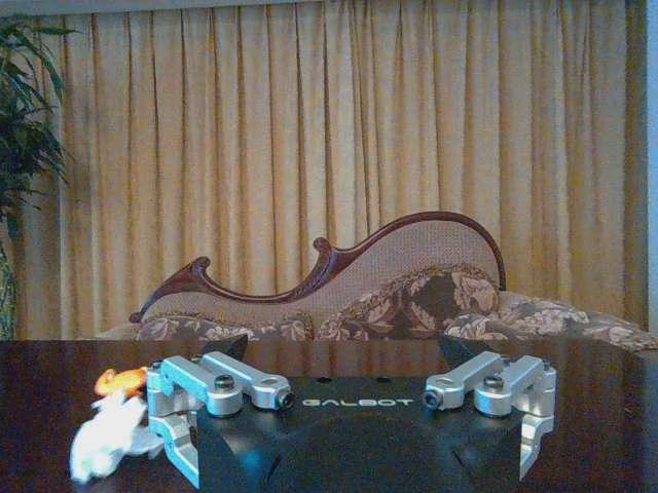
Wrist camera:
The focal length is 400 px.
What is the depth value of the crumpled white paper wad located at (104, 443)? 0.29 m
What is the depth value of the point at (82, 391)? 0.45 m
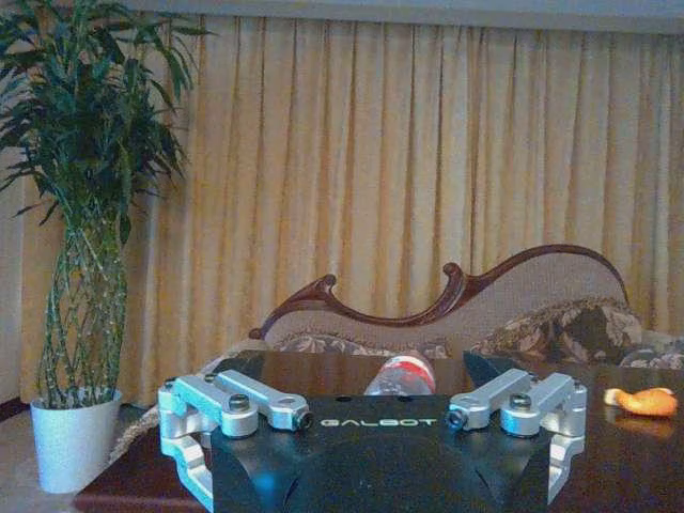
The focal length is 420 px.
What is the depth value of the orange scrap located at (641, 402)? 0.50 m
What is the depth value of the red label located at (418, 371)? 0.43 m
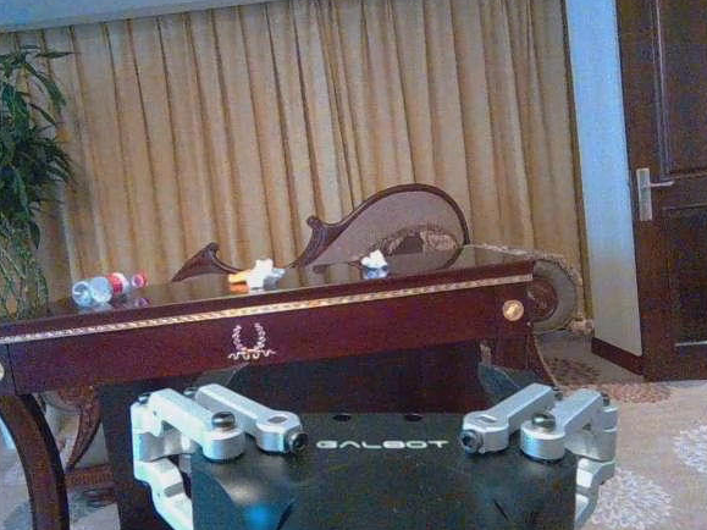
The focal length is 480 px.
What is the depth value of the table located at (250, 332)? 0.98 m
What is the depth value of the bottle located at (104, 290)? 1.07 m
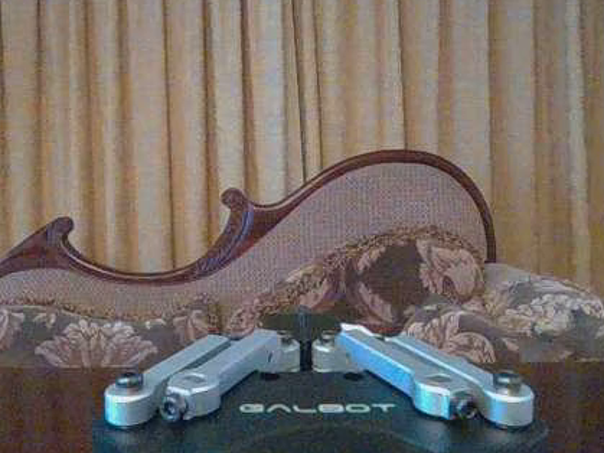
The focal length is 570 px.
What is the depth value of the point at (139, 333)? 1.57 m
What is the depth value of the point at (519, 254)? 2.38 m
